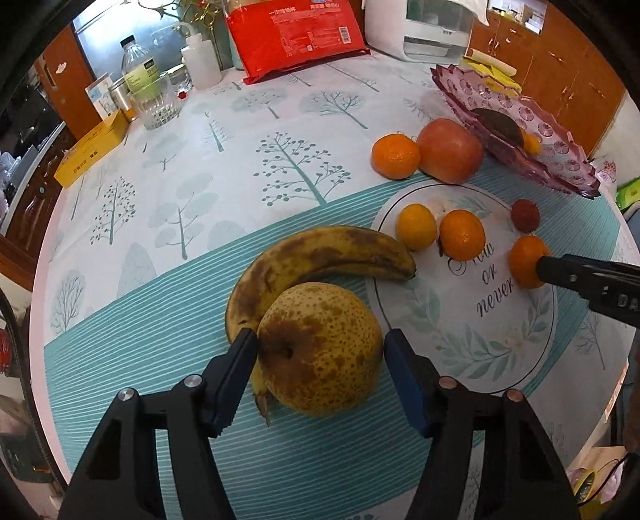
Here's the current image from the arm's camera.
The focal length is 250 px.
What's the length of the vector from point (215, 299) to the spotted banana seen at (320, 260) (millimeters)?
85 millimeters

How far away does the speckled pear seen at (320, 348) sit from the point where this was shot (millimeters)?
101 millimeters

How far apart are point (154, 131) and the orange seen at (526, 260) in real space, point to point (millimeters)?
524 millimeters

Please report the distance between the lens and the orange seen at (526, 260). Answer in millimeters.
144 millimeters

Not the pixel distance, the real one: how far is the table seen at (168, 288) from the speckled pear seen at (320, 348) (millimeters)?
149 millimeters

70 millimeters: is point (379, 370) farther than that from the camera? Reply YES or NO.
YES

